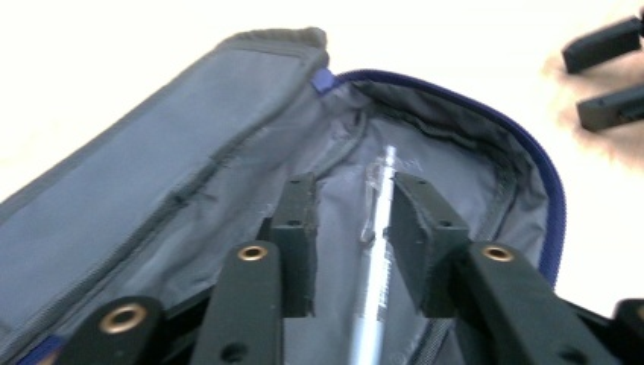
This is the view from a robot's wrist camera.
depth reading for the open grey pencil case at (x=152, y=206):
13.2 centimetres
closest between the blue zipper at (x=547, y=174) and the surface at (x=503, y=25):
the blue zipper at (x=547, y=174)
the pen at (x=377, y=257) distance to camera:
15.4 centimetres
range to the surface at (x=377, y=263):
15.2 centimetres
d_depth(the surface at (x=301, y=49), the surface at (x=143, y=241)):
5.5 centimetres
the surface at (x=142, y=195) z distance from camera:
14.0 centimetres
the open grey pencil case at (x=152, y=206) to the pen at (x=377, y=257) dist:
10.0 centimetres
